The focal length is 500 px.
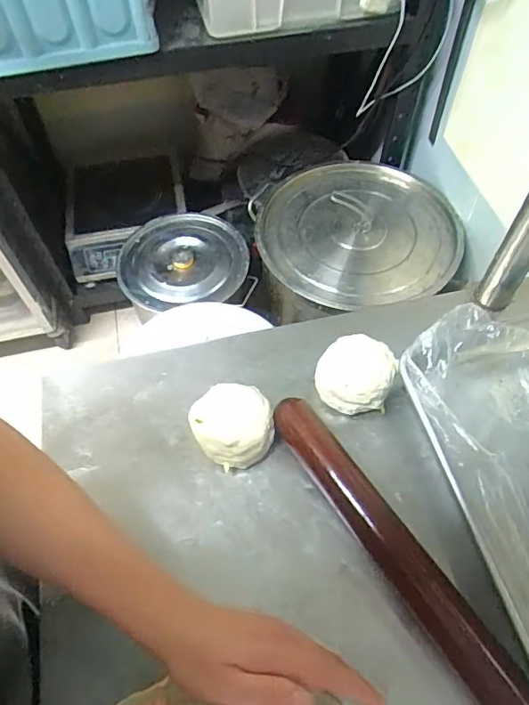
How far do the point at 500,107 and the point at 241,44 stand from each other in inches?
22.50

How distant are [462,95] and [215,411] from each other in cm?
96.9

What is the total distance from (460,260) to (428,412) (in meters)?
0.77

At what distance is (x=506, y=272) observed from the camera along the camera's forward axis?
0.53 meters

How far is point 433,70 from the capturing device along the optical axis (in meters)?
1.02

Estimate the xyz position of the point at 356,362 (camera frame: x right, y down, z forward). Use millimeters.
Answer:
(91, 10, 498)

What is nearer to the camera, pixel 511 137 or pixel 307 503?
pixel 307 503

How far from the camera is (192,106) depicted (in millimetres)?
1517

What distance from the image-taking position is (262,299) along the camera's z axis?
47.23 inches

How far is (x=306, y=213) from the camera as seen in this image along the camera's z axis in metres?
1.18

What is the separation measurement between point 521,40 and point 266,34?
1.584 feet

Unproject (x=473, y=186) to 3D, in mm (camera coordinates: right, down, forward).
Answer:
(541, -430, 1305)

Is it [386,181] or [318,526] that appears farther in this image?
[386,181]

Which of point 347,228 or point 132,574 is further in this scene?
point 347,228

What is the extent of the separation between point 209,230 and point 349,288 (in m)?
0.41

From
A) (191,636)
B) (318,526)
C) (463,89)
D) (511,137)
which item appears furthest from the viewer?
(511,137)

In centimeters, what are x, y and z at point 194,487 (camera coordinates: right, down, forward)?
(-6.6, 12.8, 47.8)

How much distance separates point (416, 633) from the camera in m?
0.41

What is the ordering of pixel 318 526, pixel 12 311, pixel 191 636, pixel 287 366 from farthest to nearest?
1. pixel 12 311
2. pixel 287 366
3. pixel 318 526
4. pixel 191 636

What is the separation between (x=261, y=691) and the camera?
32.3 cm

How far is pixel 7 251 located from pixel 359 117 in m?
0.90

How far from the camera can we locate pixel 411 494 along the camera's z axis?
472 mm

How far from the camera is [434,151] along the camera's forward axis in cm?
122.2
